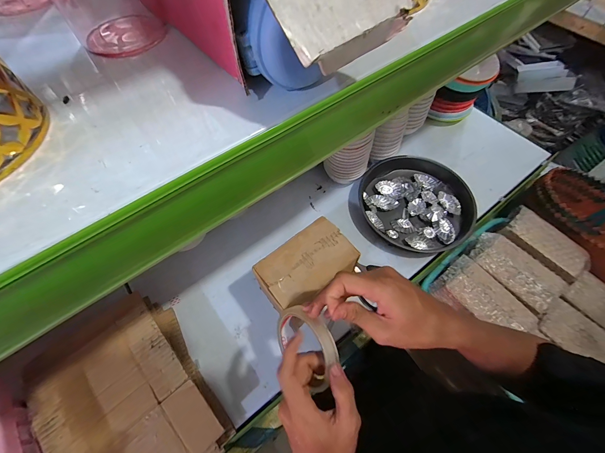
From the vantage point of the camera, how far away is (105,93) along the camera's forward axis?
0.180m

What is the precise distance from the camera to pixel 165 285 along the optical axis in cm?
47.2

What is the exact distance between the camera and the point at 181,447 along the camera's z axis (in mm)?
317

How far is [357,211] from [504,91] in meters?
1.805

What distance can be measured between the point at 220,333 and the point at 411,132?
0.580 m

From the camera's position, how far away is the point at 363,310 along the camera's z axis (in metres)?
0.265

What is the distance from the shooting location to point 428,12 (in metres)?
0.229

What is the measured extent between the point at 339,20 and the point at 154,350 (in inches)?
16.11

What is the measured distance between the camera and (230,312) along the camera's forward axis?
46.0cm

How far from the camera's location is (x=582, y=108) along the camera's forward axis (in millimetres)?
1455

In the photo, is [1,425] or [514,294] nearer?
[1,425]

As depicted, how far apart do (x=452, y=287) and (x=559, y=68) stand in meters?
1.913

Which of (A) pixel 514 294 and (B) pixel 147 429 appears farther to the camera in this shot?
(A) pixel 514 294

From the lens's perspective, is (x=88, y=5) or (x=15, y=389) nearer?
(x=88, y=5)

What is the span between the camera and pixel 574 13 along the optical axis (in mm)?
1371

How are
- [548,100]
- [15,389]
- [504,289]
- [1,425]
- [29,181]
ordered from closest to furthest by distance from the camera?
[29,181] < [1,425] < [15,389] < [504,289] < [548,100]

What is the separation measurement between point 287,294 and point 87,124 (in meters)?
0.261

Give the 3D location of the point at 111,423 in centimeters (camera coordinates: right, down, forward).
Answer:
(-22.5, 23.2, 32.4)

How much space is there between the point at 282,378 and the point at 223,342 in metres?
0.216

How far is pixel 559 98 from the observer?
4.903 feet

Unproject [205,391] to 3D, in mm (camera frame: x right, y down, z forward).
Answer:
(-138, 235, 391)

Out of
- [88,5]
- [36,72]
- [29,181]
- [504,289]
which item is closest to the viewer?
[29,181]

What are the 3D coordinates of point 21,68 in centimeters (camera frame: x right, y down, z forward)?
(-19.8, -11.1, 19.3)
